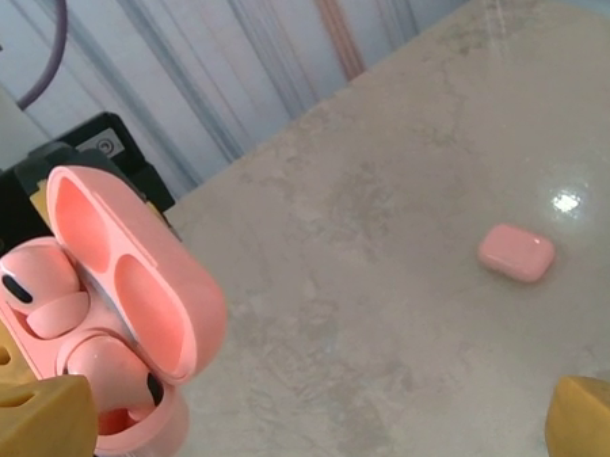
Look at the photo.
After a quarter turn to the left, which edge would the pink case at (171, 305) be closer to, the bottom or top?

Bottom

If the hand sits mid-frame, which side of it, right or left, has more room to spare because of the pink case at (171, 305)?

Right

